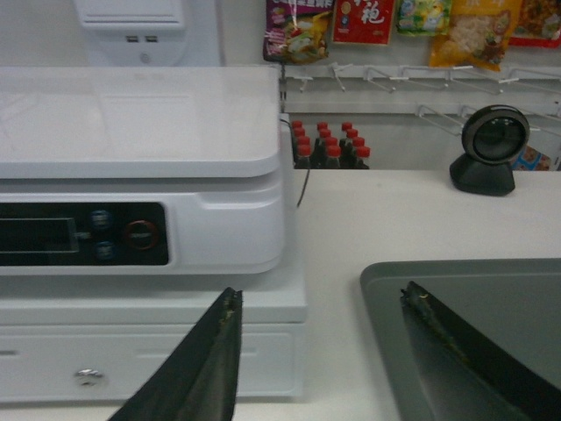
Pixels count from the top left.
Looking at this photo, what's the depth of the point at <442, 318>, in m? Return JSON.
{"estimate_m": 0.082}
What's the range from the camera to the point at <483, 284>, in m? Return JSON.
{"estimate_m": 0.389}
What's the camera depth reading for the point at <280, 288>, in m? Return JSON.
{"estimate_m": 0.230}
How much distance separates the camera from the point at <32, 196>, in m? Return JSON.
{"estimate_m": 0.187}
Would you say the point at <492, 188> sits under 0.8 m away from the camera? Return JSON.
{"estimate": true}
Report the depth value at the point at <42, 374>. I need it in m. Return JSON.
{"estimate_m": 0.244}
